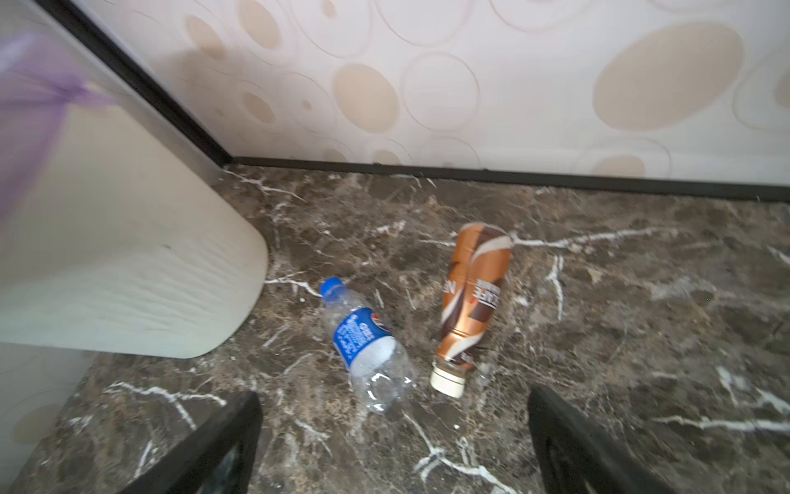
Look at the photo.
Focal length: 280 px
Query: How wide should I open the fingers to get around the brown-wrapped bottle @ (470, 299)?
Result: 4.9 centimetres
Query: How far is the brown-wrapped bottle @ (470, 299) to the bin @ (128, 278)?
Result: 33.8 centimetres
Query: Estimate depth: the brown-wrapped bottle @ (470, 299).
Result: 27.3 centimetres
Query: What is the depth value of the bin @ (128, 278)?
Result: 27.1 centimetres
